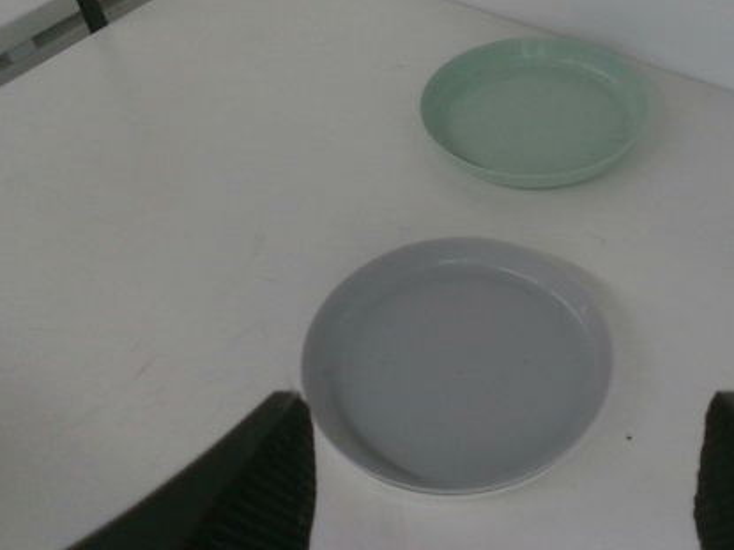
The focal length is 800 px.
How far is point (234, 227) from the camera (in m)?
0.582
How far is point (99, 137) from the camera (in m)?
0.666
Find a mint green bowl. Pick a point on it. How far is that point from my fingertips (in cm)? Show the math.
Where the fingertips would meet: at (512, 444), depth: about 11.9 cm
Mint green bowl: at (535, 101), depth: about 65.2 cm
Ahead = object depth - fingertip depth = 65.2 - 11.9 = 53.3 cm
Right of the fingertips: about 4.8 cm
Down from the fingertips: about -13.7 cm
Distance = sqrt(ahead^2 + right^2 + down^2) = sqrt(53.3^2 + 4.8^2 + (-13.7)^2) = 55.2 cm
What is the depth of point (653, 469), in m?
0.448
